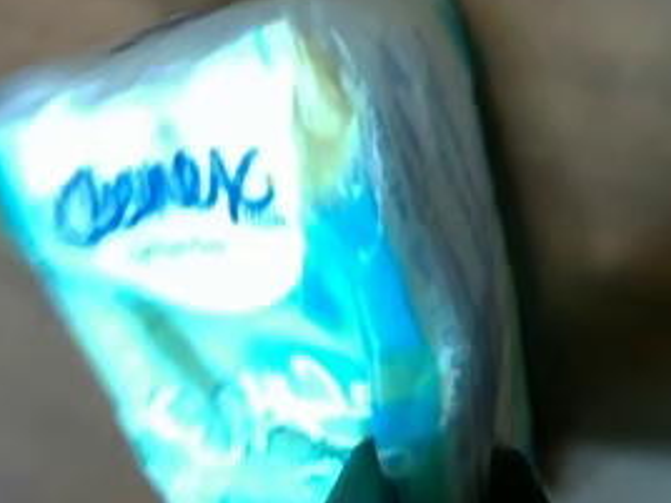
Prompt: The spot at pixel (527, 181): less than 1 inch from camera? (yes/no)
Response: No

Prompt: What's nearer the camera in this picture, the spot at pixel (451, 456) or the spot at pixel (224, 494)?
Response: The spot at pixel (451, 456)

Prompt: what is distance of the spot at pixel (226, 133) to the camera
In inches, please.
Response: 3.2 inches

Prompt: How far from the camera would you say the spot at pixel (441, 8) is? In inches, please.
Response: 3.1 inches

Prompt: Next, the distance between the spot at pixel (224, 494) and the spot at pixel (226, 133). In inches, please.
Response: 2.1 inches

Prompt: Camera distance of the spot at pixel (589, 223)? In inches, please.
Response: 3.2 inches

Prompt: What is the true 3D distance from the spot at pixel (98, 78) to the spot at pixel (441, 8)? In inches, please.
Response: 1.6 inches

